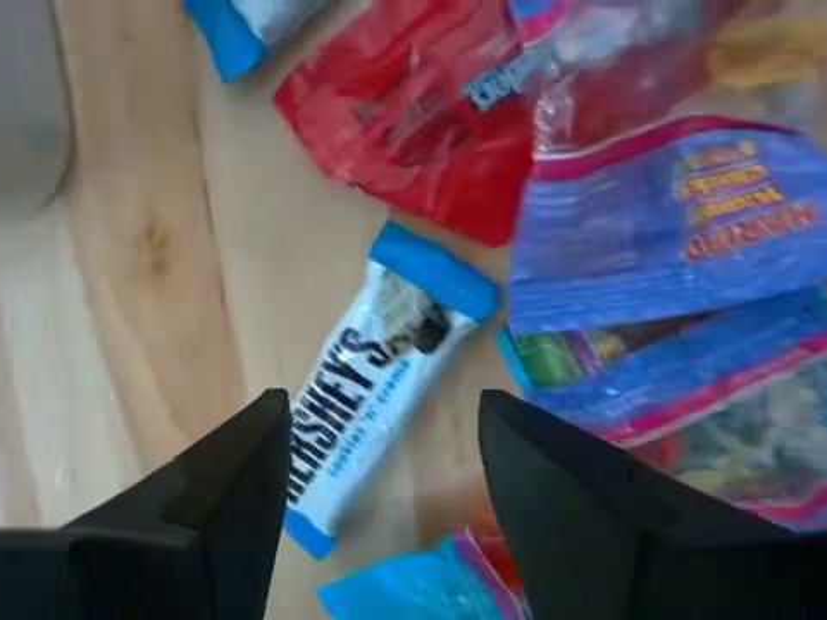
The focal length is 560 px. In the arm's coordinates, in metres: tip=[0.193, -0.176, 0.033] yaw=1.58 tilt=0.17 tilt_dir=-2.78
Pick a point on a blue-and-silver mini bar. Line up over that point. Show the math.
Blue-and-silver mini bar: pixel (373, 383)
Spot straight below the gripper: (383, 366)
Error right in the image ≈ -0.002 m
Error up in the image ≈ -0.004 m
Image right, in the arm's axes = (cos(yaw), sin(yaw)) = (cos(1.58), sin(1.58)) = (-0.009, 1.000)
Image up, in the arm's axes = (-sin(yaw), cos(yaw)) = (-1.000, -0.009)
Move = error right · image right + error up · image up = -0.002 · (-0.009, 1.000) + (-0.004) · (-1.000, -0.009) = (0.004, -0.002) m
Goal = tip + move = (0.193, -0.176) + (0.004, -0.002) = (0.197, -0.178) m
Distance to move = √(0.004² + (-0.002)²) = 0.004 m
Lined up already (within 0.02 m)? 0.004 < 0.02, so yes
